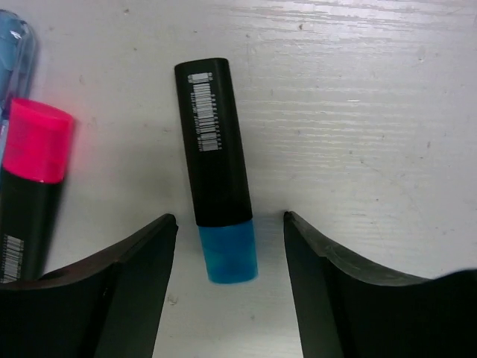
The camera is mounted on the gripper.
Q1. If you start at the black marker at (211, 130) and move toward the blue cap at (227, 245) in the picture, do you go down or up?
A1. Down.

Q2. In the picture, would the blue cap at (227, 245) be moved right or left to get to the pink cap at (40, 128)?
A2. Left.

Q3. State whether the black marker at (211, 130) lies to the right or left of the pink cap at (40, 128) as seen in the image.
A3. Right.

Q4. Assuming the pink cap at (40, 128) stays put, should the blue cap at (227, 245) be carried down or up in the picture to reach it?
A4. Up.

